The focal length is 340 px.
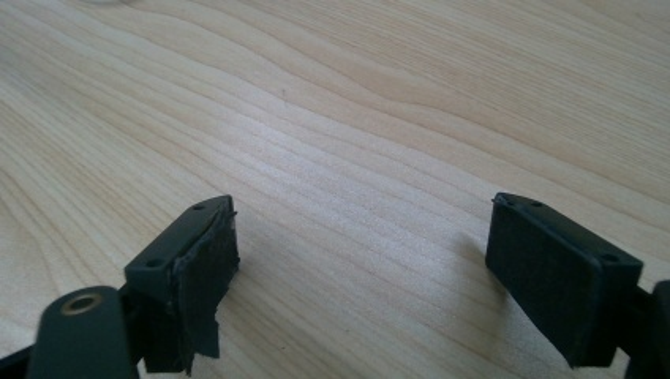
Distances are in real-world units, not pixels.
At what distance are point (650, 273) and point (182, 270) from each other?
131 millimetres

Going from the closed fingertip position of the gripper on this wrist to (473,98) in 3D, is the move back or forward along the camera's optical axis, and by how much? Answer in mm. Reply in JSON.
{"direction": "forward", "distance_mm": 24}

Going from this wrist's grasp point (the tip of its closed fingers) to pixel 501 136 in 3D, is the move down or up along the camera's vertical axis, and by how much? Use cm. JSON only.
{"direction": "up", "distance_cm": 2.6}

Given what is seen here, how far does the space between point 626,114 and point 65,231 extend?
0.680 feet

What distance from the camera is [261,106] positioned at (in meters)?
0.135

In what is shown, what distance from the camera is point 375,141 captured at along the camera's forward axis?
0.414ft

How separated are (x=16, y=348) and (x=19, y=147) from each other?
75 millimetres

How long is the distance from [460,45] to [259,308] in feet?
0.447

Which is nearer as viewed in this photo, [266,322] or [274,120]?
[266,322]

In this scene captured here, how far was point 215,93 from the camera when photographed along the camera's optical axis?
138 mm

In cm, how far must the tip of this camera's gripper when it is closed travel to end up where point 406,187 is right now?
1.8

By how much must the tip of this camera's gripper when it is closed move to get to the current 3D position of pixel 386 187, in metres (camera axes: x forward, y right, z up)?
(0.005, 0.009, 0.007)

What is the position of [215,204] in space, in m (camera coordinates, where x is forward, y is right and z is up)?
(0.084, -0.029, -0.004)

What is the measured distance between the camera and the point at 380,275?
0.341ft

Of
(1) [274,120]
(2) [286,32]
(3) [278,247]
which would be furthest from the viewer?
(2) [286,32]

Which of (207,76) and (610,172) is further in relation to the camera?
(207,76)

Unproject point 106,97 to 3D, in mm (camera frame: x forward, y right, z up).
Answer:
(139, -93, 37)

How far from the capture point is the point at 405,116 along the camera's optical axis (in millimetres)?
132

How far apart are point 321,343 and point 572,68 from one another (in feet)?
0.491

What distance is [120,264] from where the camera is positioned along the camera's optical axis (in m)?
0.106

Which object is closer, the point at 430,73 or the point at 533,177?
the point at 533,177

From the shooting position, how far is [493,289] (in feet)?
0.334

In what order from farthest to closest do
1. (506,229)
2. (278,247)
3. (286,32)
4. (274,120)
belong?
(286,32) → (274,120) → (278,247) → (506,229)

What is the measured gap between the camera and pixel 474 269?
105 mm

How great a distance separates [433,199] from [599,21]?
0.130 metres

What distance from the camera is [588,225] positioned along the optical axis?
4.38 inches

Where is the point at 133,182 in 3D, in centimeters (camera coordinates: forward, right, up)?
(11.9, -7.0, 0.2)
